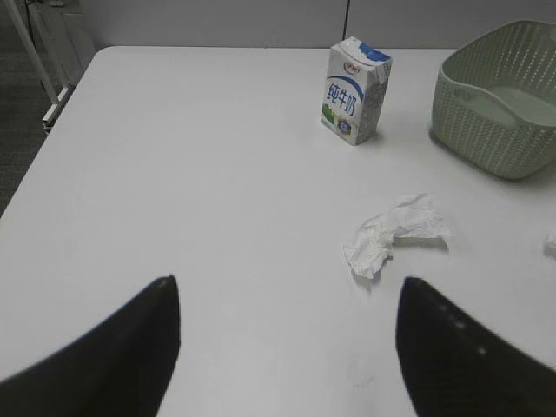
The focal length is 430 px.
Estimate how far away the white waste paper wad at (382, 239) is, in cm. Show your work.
Physical span ≈ 10.7 cm
Endpoints: (346, 260), (435, 211)
Apparent span = sqrt((435 - 346)^2 + (260 - 211)^2) = 102 px
Depth = focal length * physical span / apparent span = 430 * 10.7 / 102 = 45.1 cm
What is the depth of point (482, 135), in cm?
46.7
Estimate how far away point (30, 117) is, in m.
1.72
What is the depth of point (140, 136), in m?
0.55
